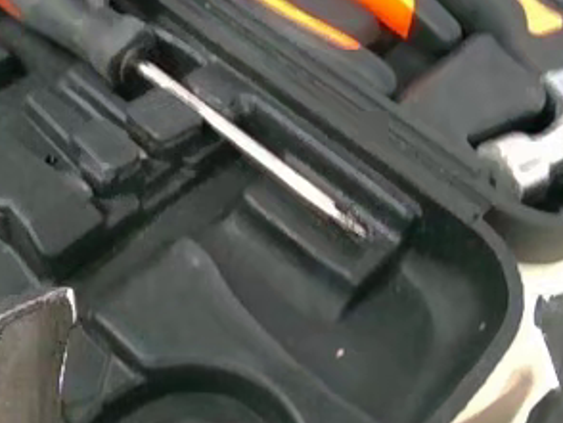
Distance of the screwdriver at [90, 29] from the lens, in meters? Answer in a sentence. From the lens, the screwdriver at [90, 29] is about 0.247 meters away.
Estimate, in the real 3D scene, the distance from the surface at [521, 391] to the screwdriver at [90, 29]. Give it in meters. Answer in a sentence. Measured in 3D, the distance from the surface at [521, 391] to the screwdriver at [90, 29] is 0.171 meters.
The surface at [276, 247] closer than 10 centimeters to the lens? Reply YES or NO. NO.
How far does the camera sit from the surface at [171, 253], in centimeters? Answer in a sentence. Relative to the camera, the surface at [171, 253] sits at a depth of 20.6 centimeters.
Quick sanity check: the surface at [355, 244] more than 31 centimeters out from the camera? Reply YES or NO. NO.
